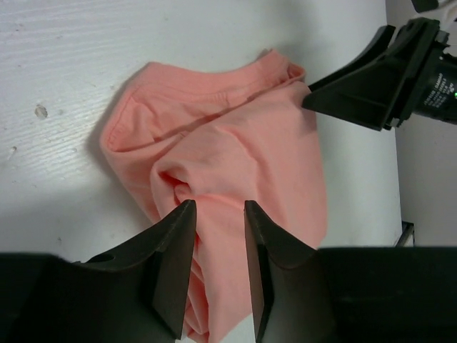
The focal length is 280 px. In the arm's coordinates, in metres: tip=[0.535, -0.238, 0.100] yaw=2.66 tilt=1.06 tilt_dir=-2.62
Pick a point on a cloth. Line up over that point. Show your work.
Cloth: pixel (223, 139)
Going straight down, the gripper lands at: (167, 196)
Error right in the picture: about 0.048 m
Error up in the picture: about 0.041 m
Picture right, in the arm's axes = (cos(yaw), sin(yaw)) = (cos(2.66), sin(2.66)) = (-0.886, 0.463)
Picture up, in the arm's axes = (-sin(yaw), cos(yaw)) = (-0.463, -0.886)
Move = error right * picture right + error up * picture up = 0.048 * (-0.886, 0.463) + 0.041 * (-0.463, -0.886) = (-0.062, -0.014) m
New position = tip + move = (0.535, -0.238) + (-0.062, -0.014) = (0.473, -0.252) m
Length of the move = sqrt((-0.062)^2 + (-0.014)^2) = 0.064 m
Lined up already (within 0.02 m)? 0.064 >= 0.02, so no
